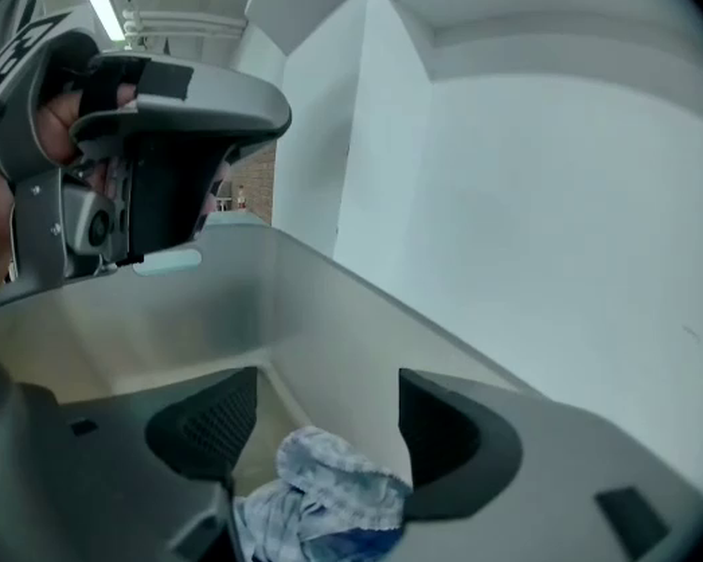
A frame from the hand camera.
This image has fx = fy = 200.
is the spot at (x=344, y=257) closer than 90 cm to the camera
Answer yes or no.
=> Yes
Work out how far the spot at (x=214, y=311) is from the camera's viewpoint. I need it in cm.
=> 23.6 cm
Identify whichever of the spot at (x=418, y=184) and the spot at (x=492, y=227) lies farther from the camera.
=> The spot at (x=418, y=184)
